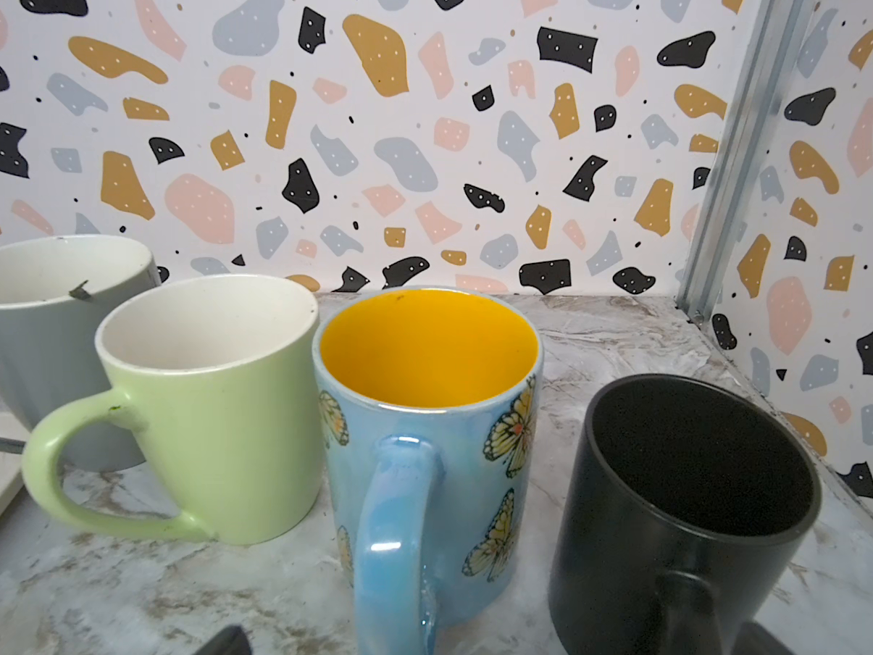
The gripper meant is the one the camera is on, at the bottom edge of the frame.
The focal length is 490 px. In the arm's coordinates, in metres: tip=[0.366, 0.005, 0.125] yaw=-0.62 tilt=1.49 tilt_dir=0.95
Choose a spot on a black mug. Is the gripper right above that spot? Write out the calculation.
Black mug: at (650, 536)
Where the gripper would land: below the image
Offset right in the image ≈ 0.049 m
Offset up in the image ≈ 0.048 m
Image right, in the arm's axes = (cos(yaw), sin(yaw)) = (cos(-0.62), sin(-0.62)) = (0.814, -0.581)
Image up, in the arm's axes = (-sin(yaw), cos(yaw)) = (0.581, 0.814)
Move = offset right · image right + offset up · image up = 0.049 · (0.814, -0.581) + 0.048 · (0.581, 0.814) = (0.068, 0.011) m
Target = tip + move = (0.366, 0.005) + (0.068, 0.011) = (0.434, 0.016) m
Distance to move = √(0.068² + 0.011²) = 0.069 m
Lined up (within 0.02 m)? 0.069 ≥ 0.02, so no
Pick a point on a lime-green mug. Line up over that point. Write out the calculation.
Lime-green mug: at (206, 343)
Where the gripper would land: below the image
Offset right in the image ≈ -0.133 m
Offset up in the image ≈ 0.143 m
Image right, in the arm's axes = (cos(yaw), sin(yaw)) = (cos(-0.62), sin(-0.62)) = (0.814, -0.581)
Image up, in the arm's axes = (-sin(yaw), cos(yaw)) = (0.581, 0.814)
Move = offset right · image right + offset up · image up = -0.133 · (0.814, -0.581) + 0.143 · (0.581, 0.814) = (-0.025, 0.194) m
Target = tip + move = (0.366, 0.005) + (-0.025, 0.194) = (0.341, 0.199) m
Distance to move = √((-0.025)² + 0.194²) = 0.196 m
Lined up before the move (within 0.02 m)? 0.196 ≥ 0.02, so no
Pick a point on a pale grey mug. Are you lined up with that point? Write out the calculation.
Pale grey mug: at (41, 343)
Where the gripper would land: below the image
Offset right in the image ≈ -0.196 m
Offset up in the image ≈ 0.129 m
Image right, in the arm's axes = (cos(yaw), sin(yaw)) = (cos(-0.62), sin(-0.62)) = (0.814, -0.581)
Image up, in the arm's axes = (-sin(yaw), cos(yaw)) = (0.581, 0.814)
Move = offset right · image right + offset up · image up = -0.196 · (0.814, -0.581) + 0.129 · (0.581, 0.814) = (-0.085, 0.219) m
Target = tip + move = (0.366, 0.005) + (-0.085, 0.219) = (0.281, 0.224) m
Distance to move = √((-0.085)² + 0.219²) = 0.235 m
Lined up (within 0.02 m)? 0.235 ≥ 0.02, so no
